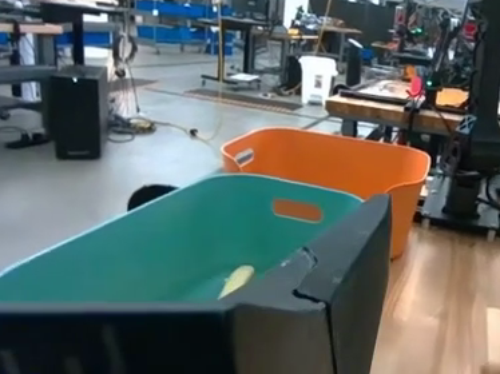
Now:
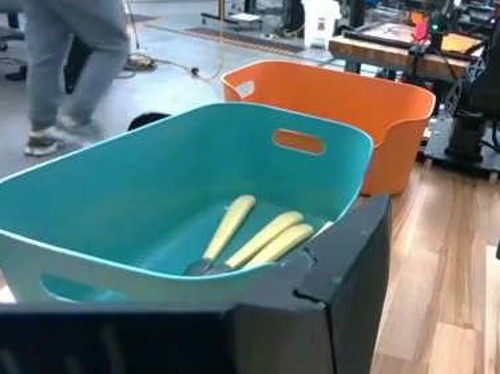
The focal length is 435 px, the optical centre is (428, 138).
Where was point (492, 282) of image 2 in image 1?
[494, 347]
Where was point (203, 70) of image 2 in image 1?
[202, 130]
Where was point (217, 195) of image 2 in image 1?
[216, 267]
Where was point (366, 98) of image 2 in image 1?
[363, 162]
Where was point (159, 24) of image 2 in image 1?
[160, 87]
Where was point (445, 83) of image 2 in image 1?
[442, 138]
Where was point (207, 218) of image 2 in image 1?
[207, 290]
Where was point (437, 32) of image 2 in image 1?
[432, 88]
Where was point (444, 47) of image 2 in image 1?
[439, 102]
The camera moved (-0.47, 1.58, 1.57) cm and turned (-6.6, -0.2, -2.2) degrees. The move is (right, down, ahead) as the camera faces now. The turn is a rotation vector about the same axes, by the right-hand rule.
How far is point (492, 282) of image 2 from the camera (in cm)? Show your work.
Match in image 1: (494, 347)
Lens distortion: small
Without the rotation = (494, 347) rotated by (6.6, 0.2, 2.2) degrees = (486, 291)
Parallax in y = 291 - 282 = 9 px, too small to triangulate
Depth by eye: about 45.7 cm
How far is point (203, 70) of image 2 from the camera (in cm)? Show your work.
Match in image 1: (202, 130)
Lens distortion: small
Without the rotation = (202, 130) rotated by (6.6, 0.2, 2.2) degrees = (203, 71)
Parallax in y = 71 - 70 = 1 px, too small to triangulate
Depth by eye: about 370.2 cm
